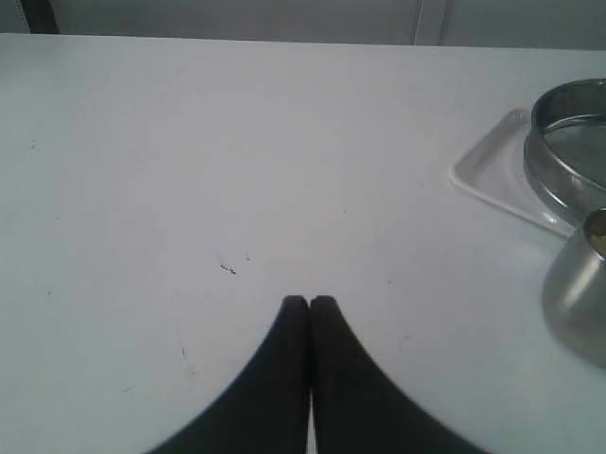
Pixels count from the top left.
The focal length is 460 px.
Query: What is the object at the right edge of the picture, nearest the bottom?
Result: It is a rounded, silvery metal container, like a cup.
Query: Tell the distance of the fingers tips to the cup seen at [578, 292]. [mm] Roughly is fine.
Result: 223
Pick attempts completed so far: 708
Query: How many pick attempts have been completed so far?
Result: 708 pick attempts
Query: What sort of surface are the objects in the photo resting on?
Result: They are resting on a plain, pale tabletop.
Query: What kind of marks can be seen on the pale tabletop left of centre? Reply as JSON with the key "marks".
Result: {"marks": "small dark scuffs"}
